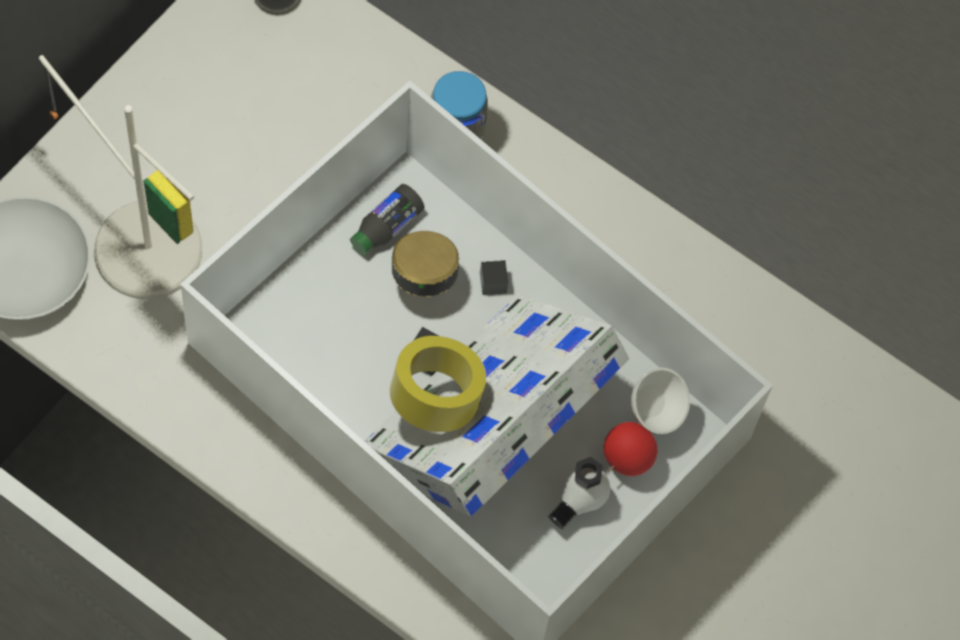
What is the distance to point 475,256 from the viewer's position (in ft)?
10.149

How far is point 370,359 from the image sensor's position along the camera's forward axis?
3023 millimetres

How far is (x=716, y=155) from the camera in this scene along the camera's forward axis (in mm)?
4123

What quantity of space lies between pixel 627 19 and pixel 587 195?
1152mm

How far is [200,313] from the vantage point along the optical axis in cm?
289.1

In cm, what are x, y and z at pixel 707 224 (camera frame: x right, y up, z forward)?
(38.8, 16.3, 406.4)

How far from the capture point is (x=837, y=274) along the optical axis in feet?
13.249

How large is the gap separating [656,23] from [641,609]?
1592 mm

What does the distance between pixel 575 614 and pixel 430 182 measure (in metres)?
0.627

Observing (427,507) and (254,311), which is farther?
(254,311)

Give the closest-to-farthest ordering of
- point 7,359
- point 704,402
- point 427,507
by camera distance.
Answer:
point 427,507 → point 704,402 → point 7,359

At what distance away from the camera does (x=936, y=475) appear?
3.004m

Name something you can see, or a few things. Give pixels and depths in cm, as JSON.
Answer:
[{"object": "block", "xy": [494, 277], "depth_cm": 304.6}, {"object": "bottle", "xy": [387, 219], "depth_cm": 305.9}]

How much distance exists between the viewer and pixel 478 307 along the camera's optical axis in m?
3.063

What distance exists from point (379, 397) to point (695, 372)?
15.64 inches

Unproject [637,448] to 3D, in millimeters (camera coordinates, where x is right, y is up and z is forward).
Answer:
(193, -157, 2922)

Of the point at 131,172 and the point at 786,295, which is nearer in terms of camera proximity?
the point at 131,172

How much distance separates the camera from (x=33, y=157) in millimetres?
3120
